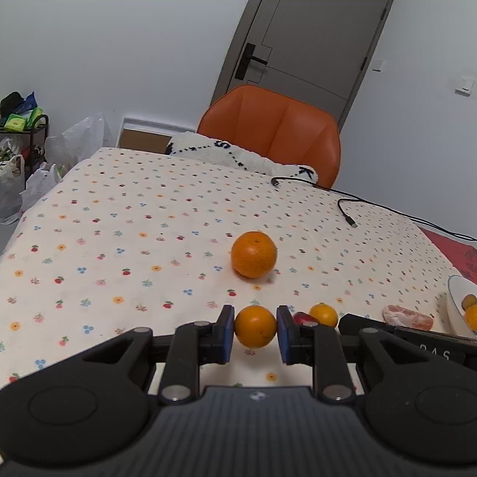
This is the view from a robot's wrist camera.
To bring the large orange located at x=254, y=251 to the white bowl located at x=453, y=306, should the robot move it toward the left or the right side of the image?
right

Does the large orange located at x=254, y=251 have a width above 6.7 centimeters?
nope

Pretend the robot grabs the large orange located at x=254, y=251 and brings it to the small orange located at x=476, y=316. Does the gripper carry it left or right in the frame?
right

